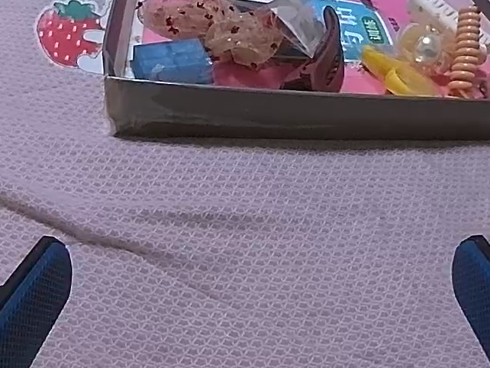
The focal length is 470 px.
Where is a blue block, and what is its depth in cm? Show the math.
Location: (181, 60)
Edges: (132, 61), (211, 61)
Size in the image = 211 - 132 = 79 px
Actual size ≈ 4.5 cm
Distance = focal length * actual size / size in the image = 470 * 4.5 / 79 = 26.8 cm
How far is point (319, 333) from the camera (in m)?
0.187
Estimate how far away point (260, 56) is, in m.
0.274
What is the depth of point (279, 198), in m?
0.235
